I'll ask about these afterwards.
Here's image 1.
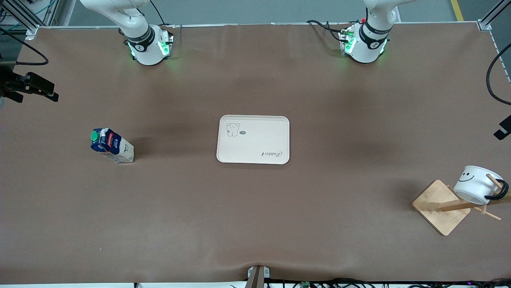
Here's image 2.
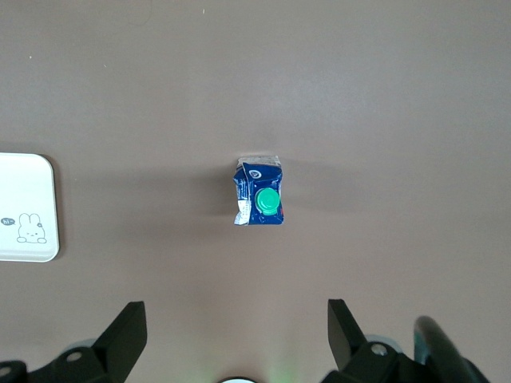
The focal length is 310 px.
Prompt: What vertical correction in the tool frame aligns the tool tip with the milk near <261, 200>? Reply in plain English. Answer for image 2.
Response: The up/down offset of the milk near <261, 200> from the tool axis, in the tool frame, is 2.2 cm up.

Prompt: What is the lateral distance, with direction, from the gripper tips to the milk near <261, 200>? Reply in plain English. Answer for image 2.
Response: The off-center distance of the milk near <261, 200> from the gripper centerline is 1.8 cm right.

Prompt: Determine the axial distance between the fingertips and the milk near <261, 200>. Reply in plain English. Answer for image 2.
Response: Along the gripper's pointing direction, the milk near <261, 200> lies ahead of the fingertips by 24.0 cm.

